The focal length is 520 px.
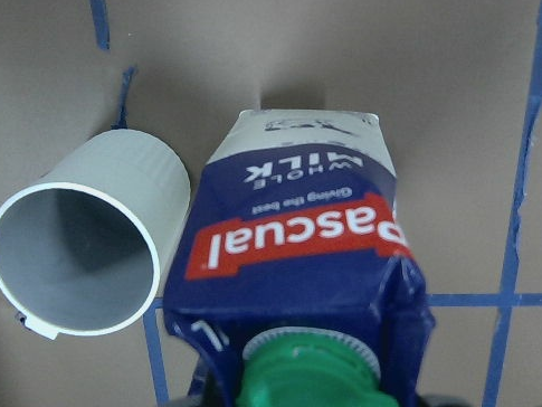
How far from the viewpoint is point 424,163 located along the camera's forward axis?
1.034ft

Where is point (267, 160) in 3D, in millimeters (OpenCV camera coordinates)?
(-1, -14, 167)

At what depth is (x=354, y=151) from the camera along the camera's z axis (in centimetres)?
17.8

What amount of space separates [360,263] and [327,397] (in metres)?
0.030

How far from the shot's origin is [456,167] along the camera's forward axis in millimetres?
315

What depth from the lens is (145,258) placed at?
31.5cm

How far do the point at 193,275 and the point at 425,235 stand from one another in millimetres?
241

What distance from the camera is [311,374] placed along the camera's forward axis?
11.2cm

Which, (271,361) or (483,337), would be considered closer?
(271,361)

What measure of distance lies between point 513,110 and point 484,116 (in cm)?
1.6

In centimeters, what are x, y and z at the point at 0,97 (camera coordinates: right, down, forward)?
(-16.5, -6.4, 31.0)

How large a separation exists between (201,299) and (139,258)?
20.9 cm

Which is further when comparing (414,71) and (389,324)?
(414,71)

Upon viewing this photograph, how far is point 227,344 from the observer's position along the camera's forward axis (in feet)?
0.387

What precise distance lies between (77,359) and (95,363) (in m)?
0.014

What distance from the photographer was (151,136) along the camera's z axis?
0.315m

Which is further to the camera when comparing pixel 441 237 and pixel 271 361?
pixel 441 237

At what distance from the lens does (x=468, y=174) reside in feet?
1.040

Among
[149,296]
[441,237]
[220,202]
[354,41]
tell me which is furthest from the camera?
[441,237]

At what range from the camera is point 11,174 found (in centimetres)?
33.2

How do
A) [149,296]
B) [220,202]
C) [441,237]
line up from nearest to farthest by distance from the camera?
1. [220,202]
2. [149,296]
3. [441,237]

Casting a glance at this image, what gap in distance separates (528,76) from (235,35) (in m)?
0.165

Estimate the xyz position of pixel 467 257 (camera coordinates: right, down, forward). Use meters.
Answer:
(0.127, 0.035, 0.340)
